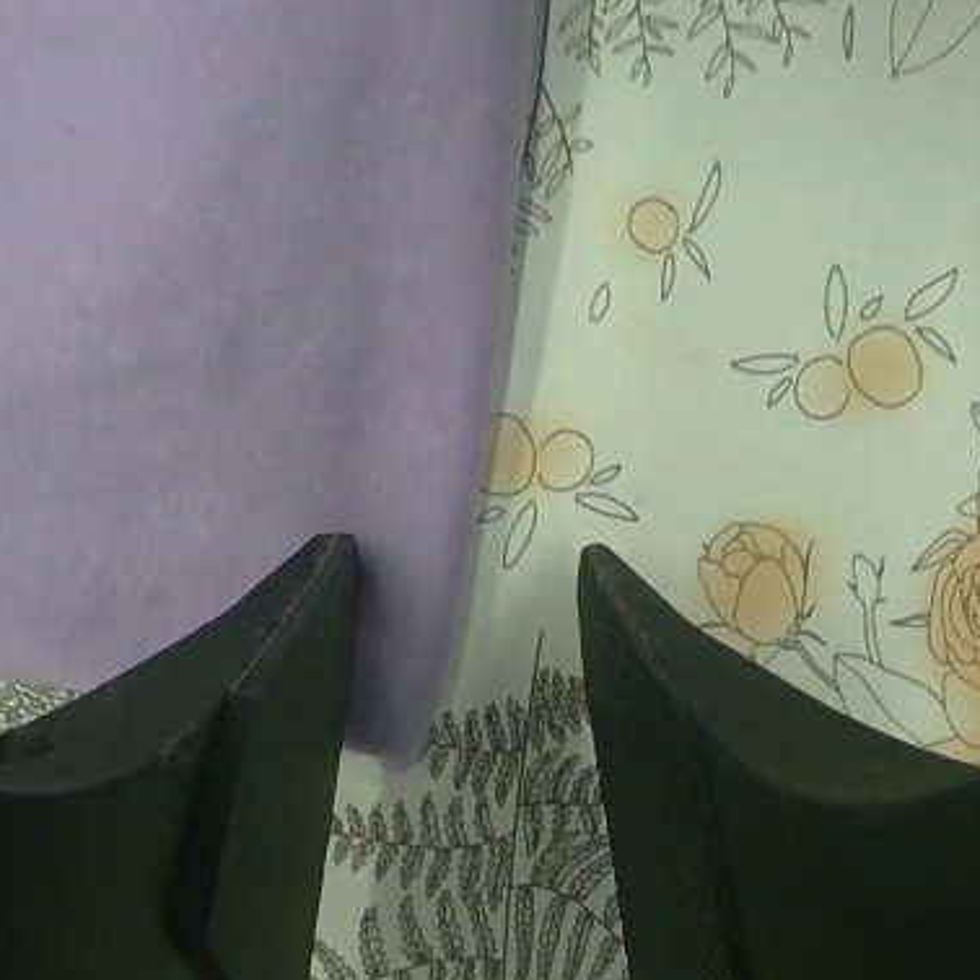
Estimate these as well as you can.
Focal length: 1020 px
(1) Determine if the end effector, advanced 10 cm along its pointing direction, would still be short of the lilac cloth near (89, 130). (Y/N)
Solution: N.
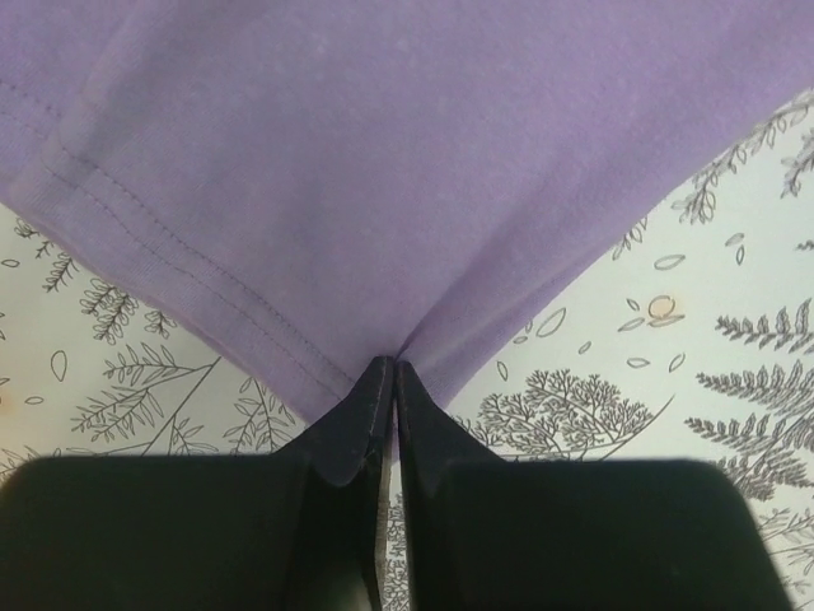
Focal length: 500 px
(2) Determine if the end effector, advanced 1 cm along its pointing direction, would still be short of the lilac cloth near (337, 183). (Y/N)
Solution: Y.
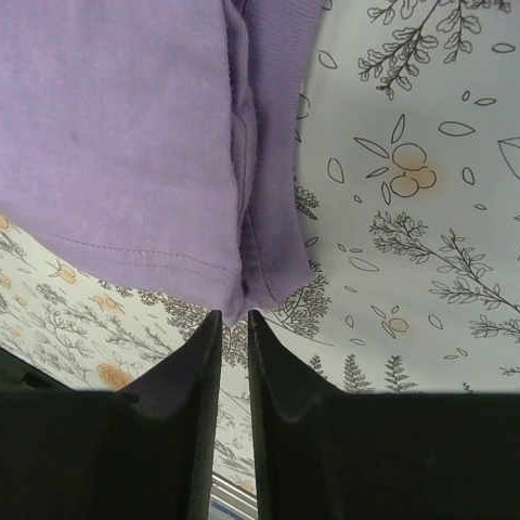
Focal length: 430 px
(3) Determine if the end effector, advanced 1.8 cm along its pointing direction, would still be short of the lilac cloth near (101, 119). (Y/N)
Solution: Y.
